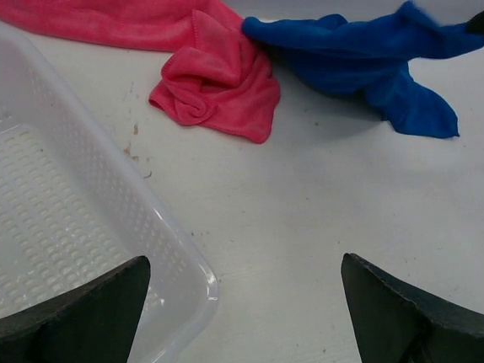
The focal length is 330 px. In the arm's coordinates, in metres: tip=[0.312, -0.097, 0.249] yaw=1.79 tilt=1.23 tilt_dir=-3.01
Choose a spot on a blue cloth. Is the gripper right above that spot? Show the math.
Blue cloth: at (336, 63)
Going straight down, the gripper lands at: (215, 294)
Gap right in the picture: about 0.140 m
Gap up in the picture: about 0.287 m
Picture right, in the arm's axes = (cos(yaw), sin(yaw)) = (cos(1.79), sin(1.79)) = (-0.217, 0.976)
Picture up, in the arm's axes = (-sin(yaw), cos(yaw)) = (-0.976, -0.217)
Move = gap right * picture right + gap up * picture up = 0.140 * (-0.217, 0.976) + 0.287 * (-0.976, -0.217) = (-0.310, 0.074) m
Goal = tip + move = (0.312, -0.097) + (-0.310, 0.074) = (0.002, -0.023) m
Length of the move = sqrt((-0.310)^2 + 0.074^2) = 0.319 m
Lined up (within 0.02 m)? 0.319 >= 0.02, so no
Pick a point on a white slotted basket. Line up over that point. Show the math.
White slotted basket: at (74, 210)
Going straight down, the gripper lands at: (215, 294)
Gap right in the picture: about -0.149 m
Gap up in the picture: about 0.097 m
Picture right, in the arm's axes = (cos(yaw), sin(yaw)) = (cos(1.79), sin(1.79)) = (-0.217, 0.976)
Picture up, in the arm's axes = (-sin(yaw), cos(yaw)) = (-0.976, -0.217)
Move = gap right * picture right + gap up * picture up = -0.149 * (-0.217, 0.976) + 0.097 * (-0.976, -0.217) = (-0.062, -0.166) m
Goal = tip + move = (0.312, -0.097) + (-0.062, -0.166) = (0.250, -0.263) m
Length of the move = sqrt((-0.062)^2 + (-0.166)^2) = 0.177 m
Lined up before moving (within 0.02 m)? 0.177 >= 0.02, so no
